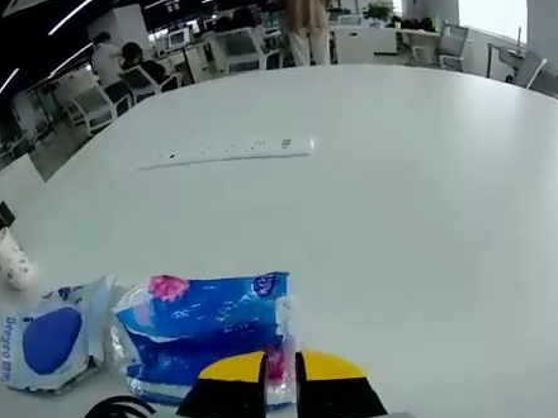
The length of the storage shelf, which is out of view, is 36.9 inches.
**Give me the range from the camera to the spot at (485, 136). Round it. Say it as you would aloud.**
thirty-four centimetres

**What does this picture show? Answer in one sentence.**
A gripper with yellow and black fingers is at a shiny blue packet with pink flower designs on a white table, with a second packet and a long white strip nearby and an office in the background.

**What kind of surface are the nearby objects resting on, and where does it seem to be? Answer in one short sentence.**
They are on a large, smooth white table in an office.

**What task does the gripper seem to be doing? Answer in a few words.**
Picking up or placing a packet

**If you stretched a string from the spot at (246, 294) straight to the white strip near (226, 152), how long would it be? Round it. Say it as you would aloud.**
twenty-six centimetres

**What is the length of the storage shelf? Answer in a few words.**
36.9 inches

